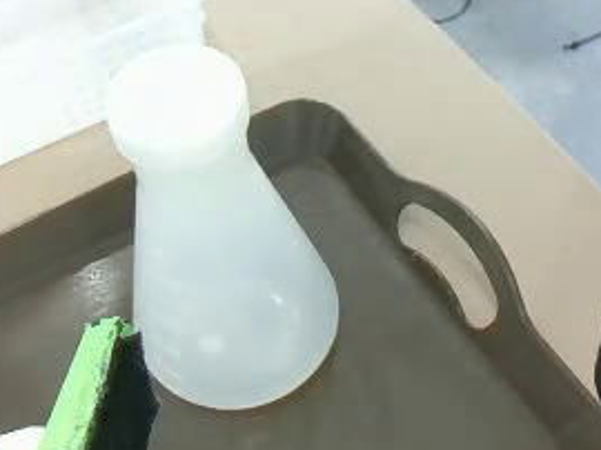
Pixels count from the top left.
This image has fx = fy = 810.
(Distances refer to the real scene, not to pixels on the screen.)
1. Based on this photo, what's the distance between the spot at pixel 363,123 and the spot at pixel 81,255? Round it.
Roughly 19 cm.
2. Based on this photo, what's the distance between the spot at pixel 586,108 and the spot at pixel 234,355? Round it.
Roughly 144 cm.
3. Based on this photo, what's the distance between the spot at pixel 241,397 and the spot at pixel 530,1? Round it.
Roughly 169 cm.
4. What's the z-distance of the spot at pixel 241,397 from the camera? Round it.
37 cm, roughly.
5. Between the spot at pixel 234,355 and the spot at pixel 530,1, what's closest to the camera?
The spot at pixel 234,355 is in front.
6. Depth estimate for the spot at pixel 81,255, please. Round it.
Close to 45 cm.
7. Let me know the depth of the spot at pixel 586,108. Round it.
162 cm or so.
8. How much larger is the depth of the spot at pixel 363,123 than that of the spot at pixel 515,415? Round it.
The spot at pixel 363,123 is farther by 13 cm.
